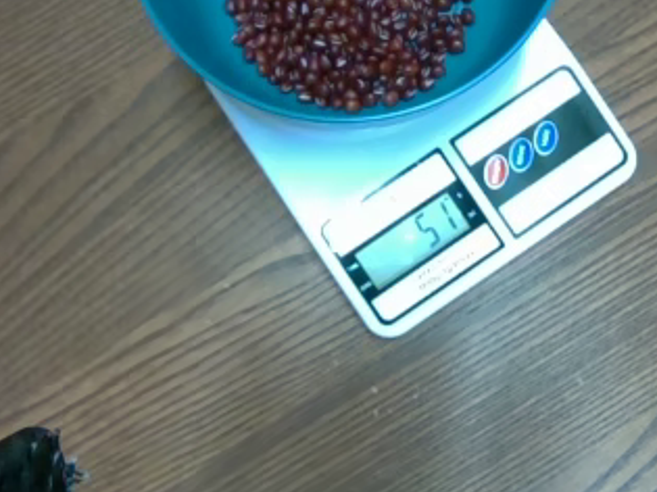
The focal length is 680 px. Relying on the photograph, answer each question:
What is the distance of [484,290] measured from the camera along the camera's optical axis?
1.058 ft

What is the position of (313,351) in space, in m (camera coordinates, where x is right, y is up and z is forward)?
(-0.006, -0.050, 0.329)

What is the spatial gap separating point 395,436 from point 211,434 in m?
0.09

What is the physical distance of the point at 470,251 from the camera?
1.018ft

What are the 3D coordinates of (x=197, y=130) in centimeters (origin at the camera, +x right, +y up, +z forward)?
(-6.5, 5.8, 34.9)

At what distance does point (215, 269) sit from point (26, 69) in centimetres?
14.6

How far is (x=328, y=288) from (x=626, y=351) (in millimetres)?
146

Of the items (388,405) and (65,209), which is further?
(65,209)

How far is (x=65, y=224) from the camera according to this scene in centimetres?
35.1

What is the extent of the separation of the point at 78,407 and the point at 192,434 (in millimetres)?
57

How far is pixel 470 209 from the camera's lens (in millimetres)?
311

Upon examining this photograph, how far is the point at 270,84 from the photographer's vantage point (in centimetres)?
29.9

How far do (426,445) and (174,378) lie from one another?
125 millimetres

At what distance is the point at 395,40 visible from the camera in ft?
0.96

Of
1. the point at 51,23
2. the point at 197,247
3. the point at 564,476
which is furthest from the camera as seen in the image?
the point at 51,23

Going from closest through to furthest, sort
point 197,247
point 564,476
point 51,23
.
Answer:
1. point 564,476
2. point 197,247
3. point 51,23

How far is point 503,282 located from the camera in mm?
322

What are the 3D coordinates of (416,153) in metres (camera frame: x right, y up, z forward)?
(0.041, 0.043, 0.312)

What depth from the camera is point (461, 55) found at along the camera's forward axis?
11.58 inches

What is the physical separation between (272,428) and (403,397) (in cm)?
6.4

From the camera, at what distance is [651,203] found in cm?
31.8

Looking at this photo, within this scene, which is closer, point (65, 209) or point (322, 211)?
point (322, 211)
